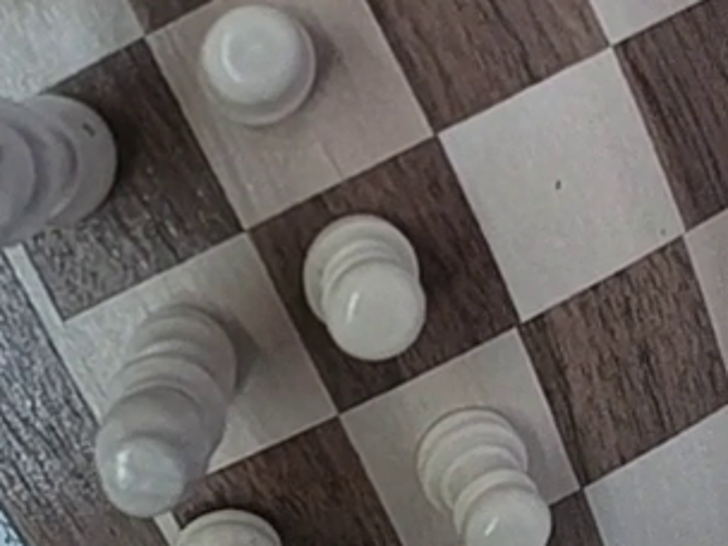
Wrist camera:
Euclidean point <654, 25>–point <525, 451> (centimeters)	6.5
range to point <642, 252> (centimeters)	12.1
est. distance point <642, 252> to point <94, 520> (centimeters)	9.4
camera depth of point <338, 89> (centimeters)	11.1
